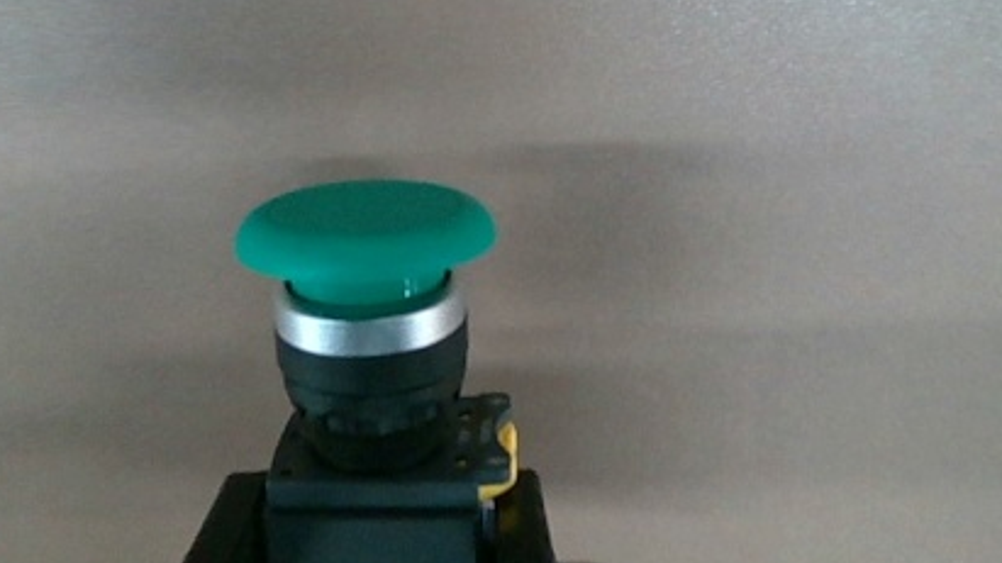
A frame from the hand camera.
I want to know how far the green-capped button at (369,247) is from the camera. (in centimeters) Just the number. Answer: 14.0
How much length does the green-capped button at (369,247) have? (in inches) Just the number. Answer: 1.5
